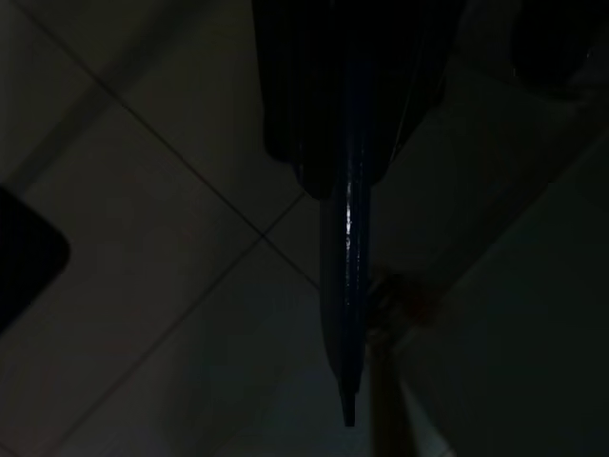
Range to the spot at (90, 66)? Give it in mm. Looks like 613 mm.
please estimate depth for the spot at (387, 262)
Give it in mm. 707 mm or so.
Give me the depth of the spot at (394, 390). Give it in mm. Roughly 460 mm.
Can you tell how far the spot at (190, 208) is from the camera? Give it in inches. 26.3 in.
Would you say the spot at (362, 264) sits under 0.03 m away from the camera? nope
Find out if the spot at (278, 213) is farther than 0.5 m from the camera yep
